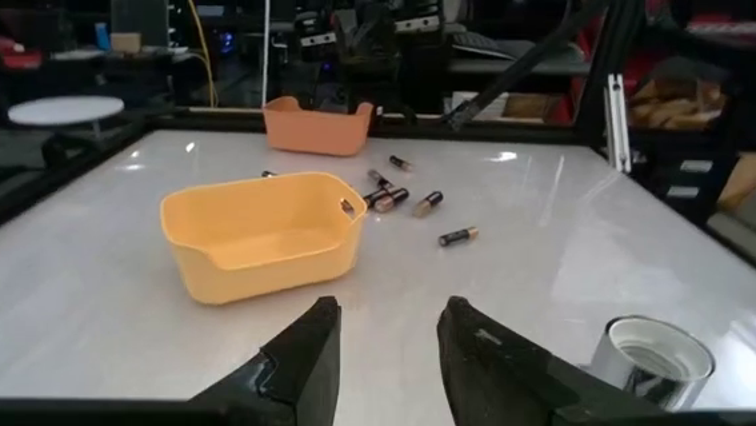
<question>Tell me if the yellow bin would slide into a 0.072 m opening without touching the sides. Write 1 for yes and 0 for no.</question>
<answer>0</answer>
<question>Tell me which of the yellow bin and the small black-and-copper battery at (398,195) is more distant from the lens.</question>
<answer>The small black-and-copper battery.</answer>
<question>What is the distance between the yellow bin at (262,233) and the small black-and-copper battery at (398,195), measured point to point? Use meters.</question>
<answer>Approximately 0.16 m.</answer>
